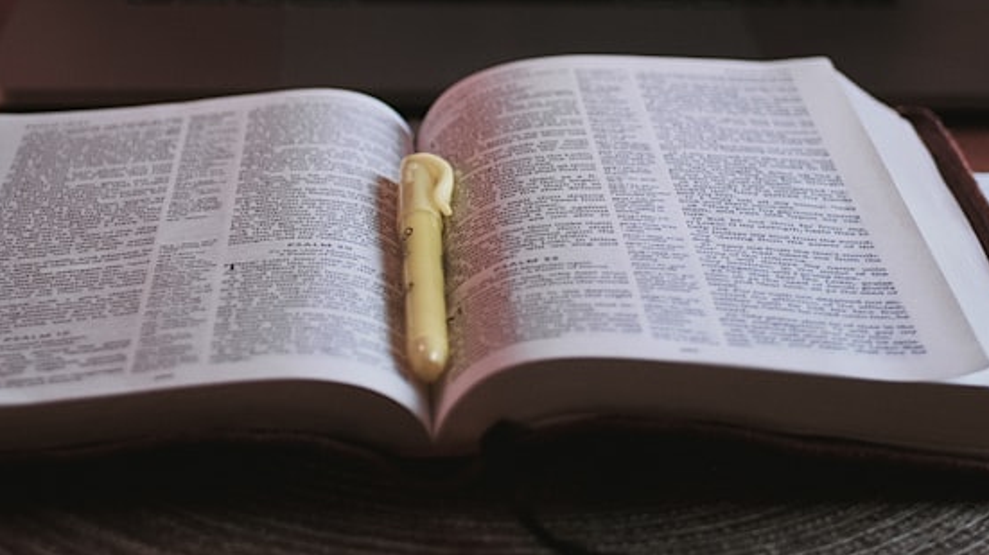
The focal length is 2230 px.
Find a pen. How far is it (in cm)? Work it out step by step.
Location: (424, 259)
Opposite edges: (422, 153), (426, 381)
Size in pixels = sqrt((426 - 422)^2 + (381 - 153)^2) = 228 px
Physical size ≈ 5.8 cm
Depth = focal length * physical size / size in pixels = 2230 * 5.8 / 228 = 56.7 cm
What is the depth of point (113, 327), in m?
0.54
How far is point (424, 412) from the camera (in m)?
0.53
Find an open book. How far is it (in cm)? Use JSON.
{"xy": [542, 281], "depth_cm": 55.3}
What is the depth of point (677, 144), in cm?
62.4
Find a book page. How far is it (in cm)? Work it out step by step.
Location: (684, 225)
Opposite edges: (420, 144), (948, 284)
Size in pixels = sqrt((948 - 420)^2 + (284 - 144)^2) = 546 px
Physical size ≈ 14.3 cm
Depth = focal length * physical size / size in pixels = 2230 * 14.3 / 546 = 58.4 cm
